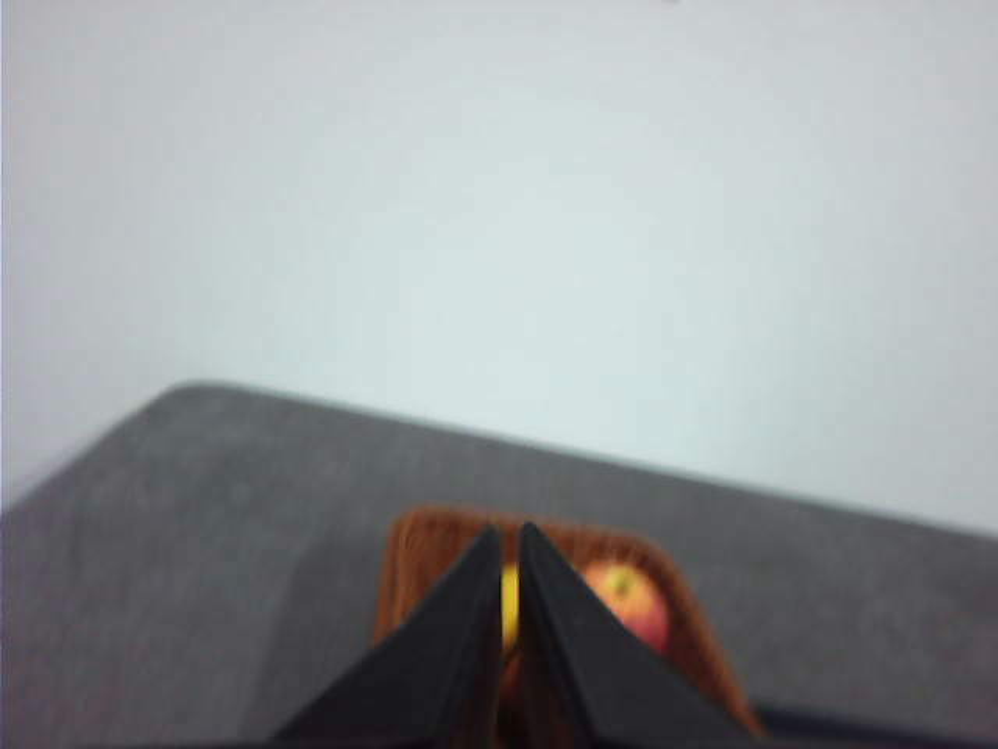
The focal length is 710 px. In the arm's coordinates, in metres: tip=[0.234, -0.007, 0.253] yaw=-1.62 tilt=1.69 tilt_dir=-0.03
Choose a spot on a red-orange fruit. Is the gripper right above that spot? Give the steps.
Red-orange fruit: pixel (632, 606)
Spot straight below the gripper: below the picture
Gap right in the picture: about 0.100 m
Gap up in the picture: about 0.247 m
Picture right, in the arm's axes = (cos(yaw), sin(yaw)) = (cos(-1.62), sin(-1.62)) = (-0.049, -0.999)
Picture up, in the arm's axes = (-sin(yaw), cos(yaw)) = (0.999, -0.049)
Move = gap right * picture right + gap up * picture up = 0.100 * (-0.049, -0.999) + 0.247 * (0.999, -0.049) = (0.242, -0.112) m
Target = tip + move = (0.234, -0.007) + (0.242, -0.112) = (0.476, -0.119) m
Length of the move = sqrt(0.242^2 + (-0.112)^2) = 0.267 m
Lined up (within 0.02 m)? 0.267 >= 0.02, so no
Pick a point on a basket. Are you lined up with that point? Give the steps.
Basket: pixel (423, 570)
Spot straight below the gripper: below the picture
Gap right in the picture: about -0.022 m
Gap up in the picture: about 0.297 m
Picture right, in the arm's axes = (cos(yaw), sin(yaw)) = (cos(-1.62), sin(-1.62)) = (-0.049, -0.999)
Picture up, in the arm's axes = (-sin(yaw), cos(yaw)) = (0.999, -0.049)
Move = gap right * picture right + gap up * picture up = -0.022 * (-0.049, -0.999) + 0.297 * (0.999, -0.049) = (0.298, 0.007) m
Target = tip + move = (0.234, -0.007) + (0.298, 0.007) = (0.532, 0.000) m
Length of the move = sqrt(0.298^2 + 0.007^2) = 0.298 m
Lined up (within 0.02 m)? 0.298 >= 0.02, so no
